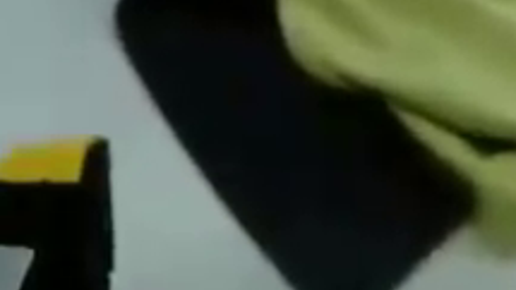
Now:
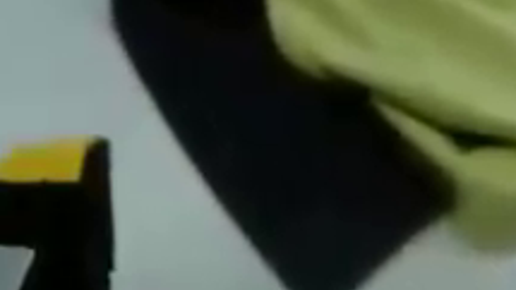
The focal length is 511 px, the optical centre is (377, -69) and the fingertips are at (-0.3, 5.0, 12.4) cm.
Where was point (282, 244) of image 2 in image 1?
[293, 251]
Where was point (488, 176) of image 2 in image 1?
[508, 181]
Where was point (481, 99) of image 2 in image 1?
[497, 100]
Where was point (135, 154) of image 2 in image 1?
[141, 161]
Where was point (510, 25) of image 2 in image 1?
out of view
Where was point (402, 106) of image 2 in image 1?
[419, 111]
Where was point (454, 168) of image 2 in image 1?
[474, 174]
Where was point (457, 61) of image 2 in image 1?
[471, 60]
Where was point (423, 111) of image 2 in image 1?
[441, 115]
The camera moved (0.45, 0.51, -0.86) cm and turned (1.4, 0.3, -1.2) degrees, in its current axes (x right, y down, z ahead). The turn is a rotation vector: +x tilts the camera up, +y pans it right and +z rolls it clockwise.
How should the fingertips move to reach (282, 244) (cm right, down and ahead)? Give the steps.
Match in image 1: (293, 251)
Lens distortion: too large to triangulate
Depth by eye ≈ 17.1 cm
Right of the camera ≈ -3.8 cm
Down from the camera ≈ 12.4 cm
Offset = (right, down, depth) - fingertips = (-3.8, 12.4, 17.1) - (-0.3, 5.0, 12.4) = (-3.5, 7.4, 4.7) cm
Between the fingers? no
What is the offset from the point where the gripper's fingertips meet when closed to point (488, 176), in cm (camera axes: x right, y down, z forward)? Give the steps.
Match in image 1: (508, 181)
Lens distortion: too large to triangulate
Depth by eye ≈ 20.9 cm
Right of the camera ≈ 5.0 cm
Down from the camera ≈ 11.1 cm
Offset = (right, down, depth) - fingertips = (5.0, 11.1, 20.9) - (-0.3, 5.0, 12.4) = (5.3, 6.1, 8.5) cm
Between the fingers? no
